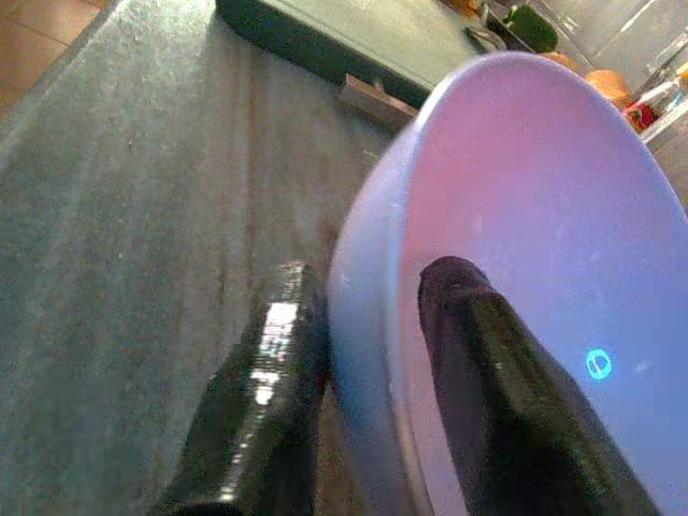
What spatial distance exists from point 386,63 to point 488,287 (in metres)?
0.215

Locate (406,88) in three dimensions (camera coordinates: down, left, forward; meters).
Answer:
(-0.101, -0.039, 0.264)

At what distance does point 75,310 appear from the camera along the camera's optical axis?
0.319 ft

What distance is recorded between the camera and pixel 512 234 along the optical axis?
0.165 m

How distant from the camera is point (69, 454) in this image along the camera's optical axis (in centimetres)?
8.1

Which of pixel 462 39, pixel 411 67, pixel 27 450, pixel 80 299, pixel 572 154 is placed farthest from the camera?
pixel 462 39

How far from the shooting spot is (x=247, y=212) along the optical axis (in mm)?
140

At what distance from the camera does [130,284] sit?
10.7 cm

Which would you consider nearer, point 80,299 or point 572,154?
point 80,299

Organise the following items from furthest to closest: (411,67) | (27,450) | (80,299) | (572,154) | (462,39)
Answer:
(462,39)
(411,67)
(572,154)
(80,299)
(27,450)

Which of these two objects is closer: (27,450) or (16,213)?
(27,450)

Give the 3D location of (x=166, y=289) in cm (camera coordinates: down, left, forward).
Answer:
(0.9, 4.6, 11.1)

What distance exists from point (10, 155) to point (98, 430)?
0.244 ft

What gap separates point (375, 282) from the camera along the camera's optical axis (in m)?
0.074

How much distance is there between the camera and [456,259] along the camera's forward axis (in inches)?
3.97

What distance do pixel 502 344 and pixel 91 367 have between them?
83 millimetres

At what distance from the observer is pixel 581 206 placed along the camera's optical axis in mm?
167

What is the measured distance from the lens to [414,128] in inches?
3.37

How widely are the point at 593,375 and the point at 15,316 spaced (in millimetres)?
194

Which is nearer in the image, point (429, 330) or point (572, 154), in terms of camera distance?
point (429, 330)

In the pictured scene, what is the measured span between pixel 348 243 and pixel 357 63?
0.186m

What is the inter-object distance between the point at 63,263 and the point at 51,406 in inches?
1.33

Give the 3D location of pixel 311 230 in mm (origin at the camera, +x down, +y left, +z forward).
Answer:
(-8, 11, 149)
